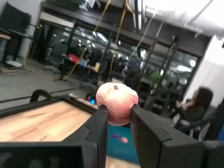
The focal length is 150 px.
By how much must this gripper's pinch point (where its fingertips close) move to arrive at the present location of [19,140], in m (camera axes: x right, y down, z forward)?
(-0.251, 0.129, 0.276)

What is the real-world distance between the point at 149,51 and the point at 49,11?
132.98 inches

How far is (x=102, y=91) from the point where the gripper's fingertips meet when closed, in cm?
2.0

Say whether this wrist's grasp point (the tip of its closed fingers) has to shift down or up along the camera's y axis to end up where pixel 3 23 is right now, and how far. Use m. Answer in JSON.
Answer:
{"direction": "up", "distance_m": 1.362}

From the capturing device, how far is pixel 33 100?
2.269 feet

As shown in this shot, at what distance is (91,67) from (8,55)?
6.778 ft

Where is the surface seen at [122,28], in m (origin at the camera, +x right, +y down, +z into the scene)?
(0.292, -1.639, 4.506)

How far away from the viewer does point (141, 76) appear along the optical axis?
64.2 centimetres

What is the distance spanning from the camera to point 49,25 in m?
4.762

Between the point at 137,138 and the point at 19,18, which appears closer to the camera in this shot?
the point at 137,138

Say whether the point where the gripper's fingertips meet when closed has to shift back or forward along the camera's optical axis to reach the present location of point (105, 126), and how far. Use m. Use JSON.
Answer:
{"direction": "back", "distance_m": 0.030}

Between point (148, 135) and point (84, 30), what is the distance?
496.3 centimetres

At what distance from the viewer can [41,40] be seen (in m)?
4.839

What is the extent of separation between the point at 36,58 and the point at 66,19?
63.75 inches

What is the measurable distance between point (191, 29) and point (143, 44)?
4.377 ft

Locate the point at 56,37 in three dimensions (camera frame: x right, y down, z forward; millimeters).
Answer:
(-1780, -1478, 4776)

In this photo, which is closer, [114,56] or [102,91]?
[102,91]

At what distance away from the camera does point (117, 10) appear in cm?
449.4

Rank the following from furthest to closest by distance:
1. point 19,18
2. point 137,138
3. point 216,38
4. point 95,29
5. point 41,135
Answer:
point 95,29 → point 216,38 → point 19,18 → point 41,135 → point 137,138

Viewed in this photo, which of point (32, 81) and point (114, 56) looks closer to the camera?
point (32, 81)

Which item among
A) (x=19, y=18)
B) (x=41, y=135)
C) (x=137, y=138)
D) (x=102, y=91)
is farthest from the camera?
(x=19, y=18)

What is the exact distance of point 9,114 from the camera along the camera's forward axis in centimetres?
46.9

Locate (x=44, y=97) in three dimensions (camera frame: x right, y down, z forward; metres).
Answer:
(-0.317, 0.065, 0.694)

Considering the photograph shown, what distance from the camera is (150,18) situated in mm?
4379

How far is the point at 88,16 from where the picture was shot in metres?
4.607

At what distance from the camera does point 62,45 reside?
4.767 metres

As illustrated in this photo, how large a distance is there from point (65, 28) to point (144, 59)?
2.668 m
